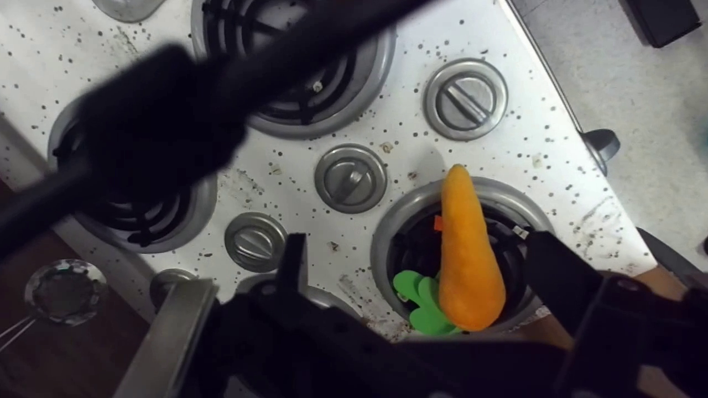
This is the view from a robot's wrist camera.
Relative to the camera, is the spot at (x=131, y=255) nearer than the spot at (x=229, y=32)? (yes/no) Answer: No.
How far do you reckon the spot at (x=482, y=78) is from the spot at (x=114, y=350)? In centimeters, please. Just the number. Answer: 36
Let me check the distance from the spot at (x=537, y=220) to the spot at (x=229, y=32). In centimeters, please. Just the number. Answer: 25
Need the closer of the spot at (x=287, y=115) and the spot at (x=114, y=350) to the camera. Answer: spot at (x=287, y=115)
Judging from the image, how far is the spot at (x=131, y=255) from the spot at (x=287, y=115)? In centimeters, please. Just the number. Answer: 20
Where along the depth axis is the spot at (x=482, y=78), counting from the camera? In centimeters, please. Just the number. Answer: 26
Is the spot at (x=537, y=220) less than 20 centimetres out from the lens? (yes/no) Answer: No.
